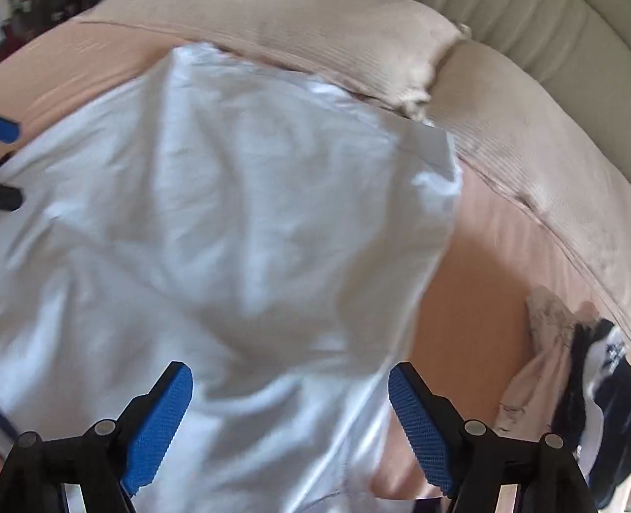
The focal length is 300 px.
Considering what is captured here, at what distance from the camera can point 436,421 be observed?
0.071 meters

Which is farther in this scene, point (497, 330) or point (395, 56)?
point (395, 56)

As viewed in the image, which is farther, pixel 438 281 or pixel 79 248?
pixel 438 281

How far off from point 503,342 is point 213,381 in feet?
0.728

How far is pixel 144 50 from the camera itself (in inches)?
11.01

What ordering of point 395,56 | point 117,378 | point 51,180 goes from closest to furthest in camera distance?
point 117,378 → point 51,180 → point 395,56

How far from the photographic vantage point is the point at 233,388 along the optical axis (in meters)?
0.146

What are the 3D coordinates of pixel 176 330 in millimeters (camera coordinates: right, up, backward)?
(-77, -40, -152)

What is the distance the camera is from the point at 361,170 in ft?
0.815

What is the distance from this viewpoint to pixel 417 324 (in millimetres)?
196

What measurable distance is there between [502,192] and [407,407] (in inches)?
12.60

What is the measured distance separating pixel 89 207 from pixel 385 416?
241 millimetres

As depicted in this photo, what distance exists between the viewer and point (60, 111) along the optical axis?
205 mm

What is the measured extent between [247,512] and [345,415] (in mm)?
79

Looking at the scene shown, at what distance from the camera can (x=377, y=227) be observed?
0.734ft

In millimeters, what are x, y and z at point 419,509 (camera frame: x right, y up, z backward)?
(69, -154, -132)

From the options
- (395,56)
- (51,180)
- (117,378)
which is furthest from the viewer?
(395,56)

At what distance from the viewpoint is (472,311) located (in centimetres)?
21.5

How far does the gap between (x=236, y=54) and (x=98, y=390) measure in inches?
14.75

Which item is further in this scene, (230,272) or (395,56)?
(395,56)

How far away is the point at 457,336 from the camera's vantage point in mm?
201

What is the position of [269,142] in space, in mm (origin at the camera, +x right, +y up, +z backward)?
(-36, 95, -237)

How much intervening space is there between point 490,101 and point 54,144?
0.481 meters
